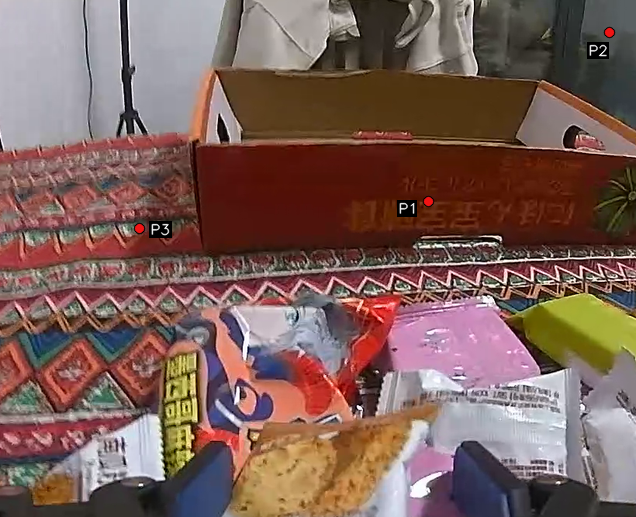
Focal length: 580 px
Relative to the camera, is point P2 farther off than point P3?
Yes
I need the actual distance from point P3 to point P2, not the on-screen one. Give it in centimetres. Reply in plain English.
224.6 cm
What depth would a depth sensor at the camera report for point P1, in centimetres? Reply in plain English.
It's roughly 33.9 cm from the lens.
